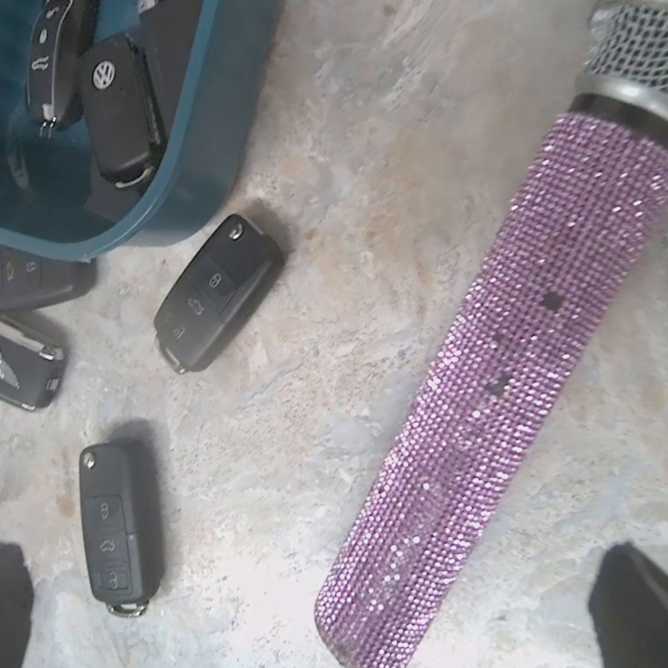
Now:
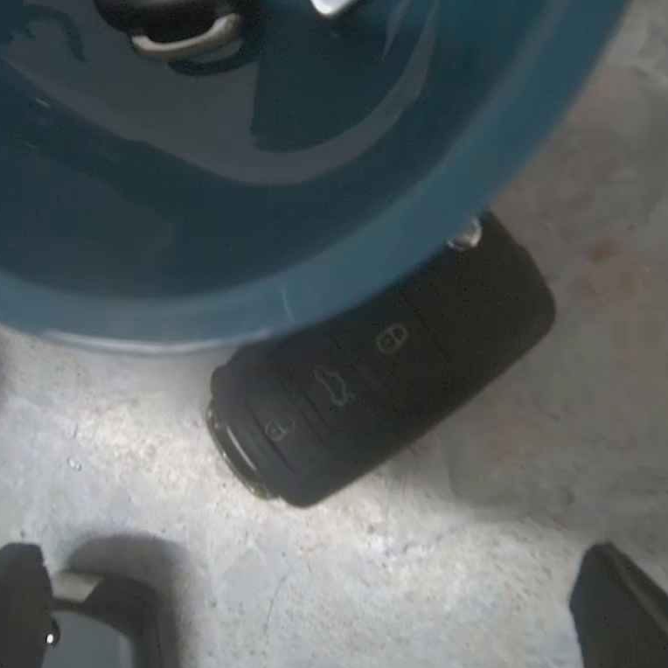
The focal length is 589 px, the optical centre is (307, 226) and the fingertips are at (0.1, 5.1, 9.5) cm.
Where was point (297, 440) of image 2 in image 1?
[187, 335]
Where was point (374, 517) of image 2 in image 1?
[238, 383]
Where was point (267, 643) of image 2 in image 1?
[197, 464]
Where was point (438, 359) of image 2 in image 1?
[234, 284]
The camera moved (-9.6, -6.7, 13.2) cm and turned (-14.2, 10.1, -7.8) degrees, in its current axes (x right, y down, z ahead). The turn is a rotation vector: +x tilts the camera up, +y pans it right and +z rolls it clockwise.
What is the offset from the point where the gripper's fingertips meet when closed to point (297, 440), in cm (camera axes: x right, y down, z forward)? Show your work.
Match in image 1: (187, 335)
Lens distortion: small
With the camera's turn undone = (187, 335) rotated by (14.2, -10.1, 7.8) degrees = (71, 164)
Parallax in y = 164 - 440 = -276 px
Pixels from centre = 164 - 226 = -62 px
Depth = (focal length * move down - pixels from centre * move ahead) / parallax = (589 * (-6.7) - (-62) * 13.2) / (-276) = (-3946.3 - (-818.4)) / (-276) = -3127.9 / (-276) = 11.3 cm
Right of the camera ≈ -0.2 cm
Down from the camera ≈ 3.8 cm
Offset = (right, down, depth) - fingertips = (-0.2, 3.8, 11.3) - (0.1, 5.1, 9.5) = (-0.3, -1.3, 1.8) cm
Between the fingers? no
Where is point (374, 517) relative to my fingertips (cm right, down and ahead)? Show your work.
Match in image 1: (238, 383)
Lens distortion: small
With the camera's turn undone = (238, 383) rotated by (14.2, -10.1, 7.8) degrees = (122, 219)
Parallax in y = 219 - 517 = -298 px
Pixels from centre = 219 - 226 = -7 px
Depth = (focal length * move down - pixels from centre * move ahead) / parallax = (589 * (-6.7) - (-7) * 13.2) / (-298) = (-3946.3 - (-92.4)) / (-298) = -3853.9 / (-298) = 12.9 cm
Right of the camera ≈ 1.5 cm
Down from the camera ≈ 6.0 cm
Offset = (right, down, depth) - fingertips = (1.5, 6.0, 12.9) - (0.1, 5.1, 9.5) = (1.4, 0.9, 3.4) cm
Between the fingers? no
